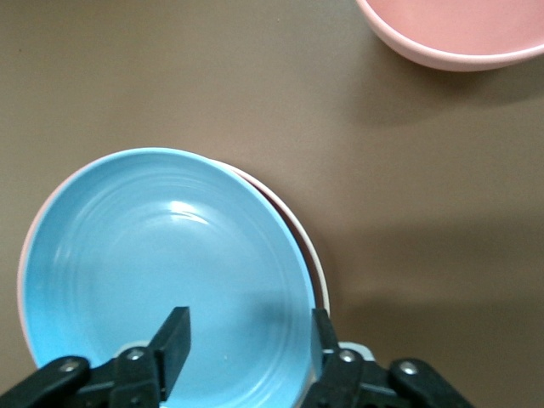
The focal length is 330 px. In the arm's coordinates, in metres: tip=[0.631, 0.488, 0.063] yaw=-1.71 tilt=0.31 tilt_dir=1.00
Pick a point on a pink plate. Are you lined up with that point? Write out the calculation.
Pink plate: at (309, 246)
Where the gripper would land: (275, 301)
Offset right in the picture ≈ 0.021 m
Offset up in the picture ≈ 0.034 m
Picture right, in the arm's axes = (cos(yaw), sin(yaw)) = (cos(-1.71), sin(-1.71)) = (-0.139, -0.990)
Picture up, in the arm's axes = (-sin(yaw), cos(yaw)) = (0.990, -0.139)
Move = offset right × picture right + offset up × picture up = 0.021 × (-0.139, -0.990) + 0.034 × (0.990, -0.139) = (0.031, -0.026) m
New position = tip + move = (0.631, 0.488) + (0.031, -0.026) = (0.662, 0.462) m
Distance to move = √(0.031² + (-0.026)²) = 0.040 m
Lined up (within 0.02 m)? 0.040 ≥ 0.02, so no
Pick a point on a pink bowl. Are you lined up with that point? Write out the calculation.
Pink bowl: at (460, 30)
Where the gripper would land: (275, 301)
Offset right in the picture ≈ 0.110 m
Offset up in the picture ≈ 0.159 m
Picture right, in the arm's axes = (cos(yaw), sin(yaw)) = (cos(-1.71), sin(-1.71)) = (-0.139, -0.990)
Picture up, in the arm's axes = (-sin(yaw), cos(yaw)) = (0.990, -0.139)
Move = offset right × picture right + offset up × picture up = 0.110 × (-0.139, -0.990) + 0.159 × (0.990, -0.139) = (0.142, -0.131) m
New position = tip + move = (0.631, 0.488) + (0.142, -0.131) = (0.773, 0.357) m
Distance to move = √(0.142² + (-0.131)²) = 0.193 m
Lined up (within 0.02 m)? 0.193 ≥ 0.02, so no
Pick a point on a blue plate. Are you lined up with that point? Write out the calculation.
Blue plate: at (161, 255)
Where the gripper would land: (275, 301)
Offset right in the picture ≈ -0.082 m
Offset up in the picture ≈ 0.027 m
Picture right, in the arm's axes = (cos(yaw), sin(yaw)) = (cos(-1.71), sin(-1.71)) = (-0.139, -0.990)
Picture up, in the arm's axes = (-sin(yaw), cos(yaw)) = (0.990, -0.139)
Move = offset right × picture right + offset up × picture up = -0.082 × (-0.139, -0.990) + 0.027 × (0.990, -0.139) = (0.038, 0.077) m
New position = tip + move = (0.631, 0.488) + (0.038, 0.077) = (0.669, 0.565) m
Distance to move = √(0.038² + 0.077²) = 0.086 m
Lined up (within 0.02 m)? 0.086 ≥ 0.02, so no
